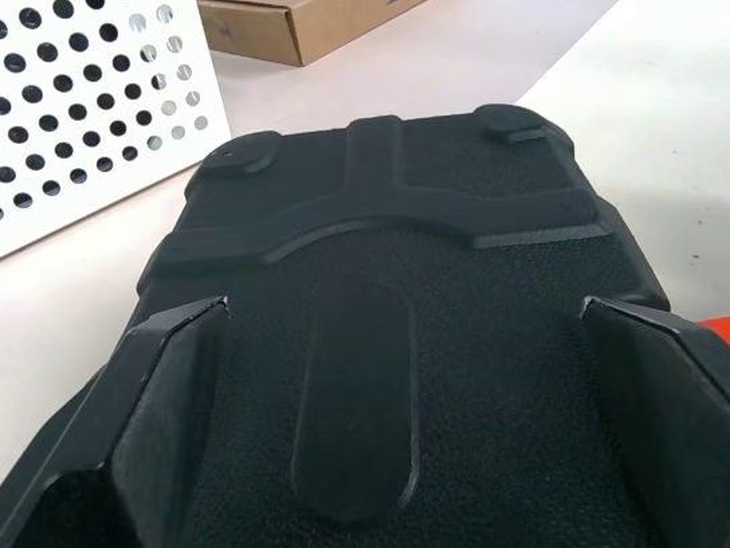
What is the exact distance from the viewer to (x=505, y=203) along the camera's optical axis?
0.134 m

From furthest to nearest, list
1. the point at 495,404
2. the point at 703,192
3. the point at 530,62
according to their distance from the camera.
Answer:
the point at 530,62 > the point at 703,192 > the point at 495,404

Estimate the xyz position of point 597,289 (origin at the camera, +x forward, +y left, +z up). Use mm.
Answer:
(108, -48, -3)

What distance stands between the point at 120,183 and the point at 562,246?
0.763 feet

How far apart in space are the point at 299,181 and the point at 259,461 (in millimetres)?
93

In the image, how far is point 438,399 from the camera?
9.0 centimetres

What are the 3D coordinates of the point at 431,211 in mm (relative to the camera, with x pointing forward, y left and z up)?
(135, -17, 16)

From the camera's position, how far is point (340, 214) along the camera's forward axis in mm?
140

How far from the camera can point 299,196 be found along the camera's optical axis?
0.151 metres

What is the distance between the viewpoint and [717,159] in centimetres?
23.9

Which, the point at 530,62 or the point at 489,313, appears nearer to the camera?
the point at 489,313

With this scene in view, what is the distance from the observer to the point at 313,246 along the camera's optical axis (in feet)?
0.437

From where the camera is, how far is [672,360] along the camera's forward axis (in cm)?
7.3

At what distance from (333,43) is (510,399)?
385mm

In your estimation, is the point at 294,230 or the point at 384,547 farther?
the point at 294,230

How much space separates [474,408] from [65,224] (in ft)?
0.811

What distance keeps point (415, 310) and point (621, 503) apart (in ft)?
0.160

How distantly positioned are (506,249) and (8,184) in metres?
0.232

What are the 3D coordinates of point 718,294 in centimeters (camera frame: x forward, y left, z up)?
(17.4, -11.8, -0.7)

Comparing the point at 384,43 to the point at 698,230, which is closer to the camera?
the point at 698,230

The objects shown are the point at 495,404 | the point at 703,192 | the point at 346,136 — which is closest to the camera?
the point at 495,404

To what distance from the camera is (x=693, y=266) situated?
0.187m

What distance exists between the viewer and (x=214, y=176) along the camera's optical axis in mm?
168
